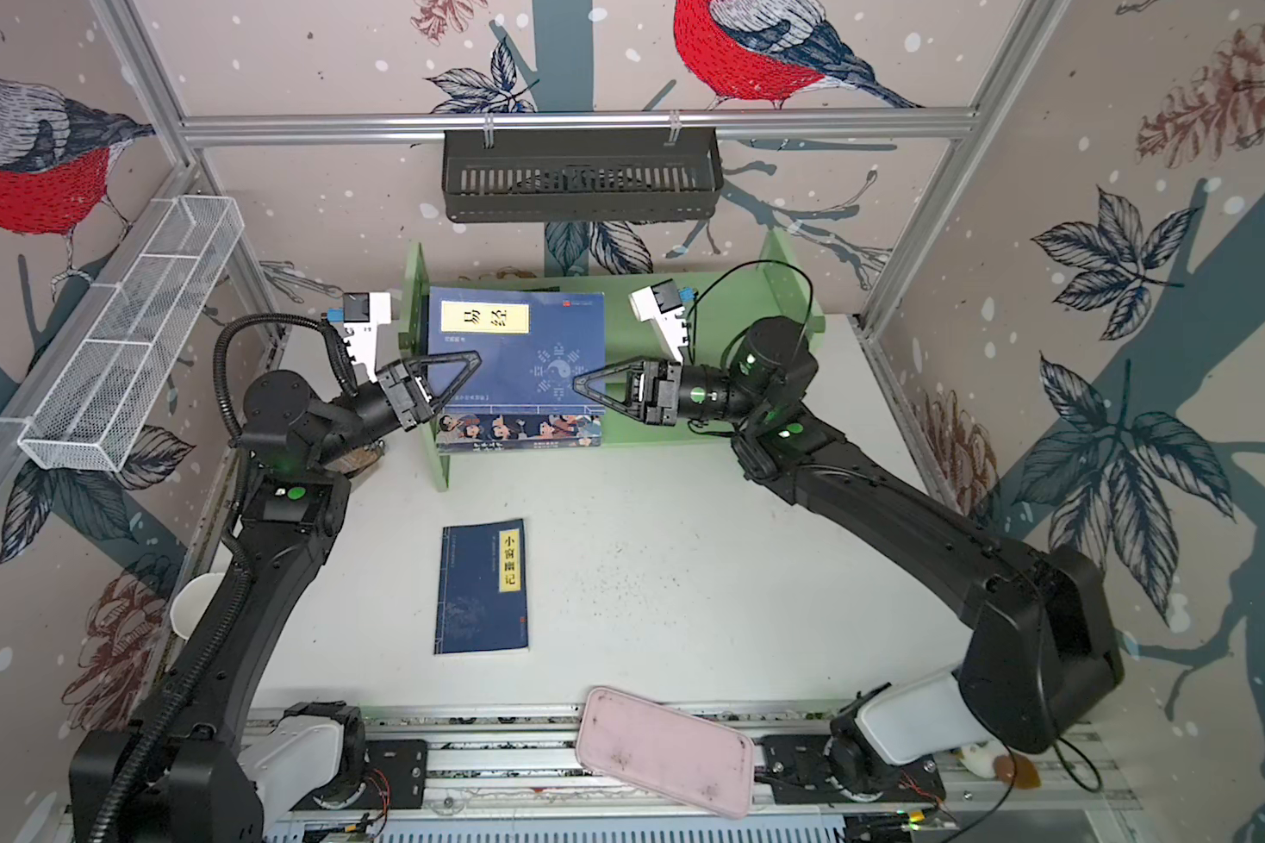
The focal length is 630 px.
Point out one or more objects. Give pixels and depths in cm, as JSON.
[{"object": "black hanging wire basket", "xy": [492, 175], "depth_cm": 95.3}, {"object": "pink plastic case", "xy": [693, 758], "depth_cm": 73.3}]
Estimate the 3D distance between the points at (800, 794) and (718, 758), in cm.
10.0
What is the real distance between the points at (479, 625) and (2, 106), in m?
0.816
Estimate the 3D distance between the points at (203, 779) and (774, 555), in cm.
78.4
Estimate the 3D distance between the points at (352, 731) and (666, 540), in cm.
49.0
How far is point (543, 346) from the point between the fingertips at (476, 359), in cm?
7.1
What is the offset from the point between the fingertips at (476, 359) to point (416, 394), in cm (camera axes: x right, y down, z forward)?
-5.5, 3.6, -4.0
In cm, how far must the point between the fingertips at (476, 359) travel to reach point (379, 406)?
11.3
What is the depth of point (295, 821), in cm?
72.2
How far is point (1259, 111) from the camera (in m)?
0.568
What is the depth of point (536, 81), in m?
0.924
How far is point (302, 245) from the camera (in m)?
1.127
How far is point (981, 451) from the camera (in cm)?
95.5
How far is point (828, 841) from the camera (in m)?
0.704
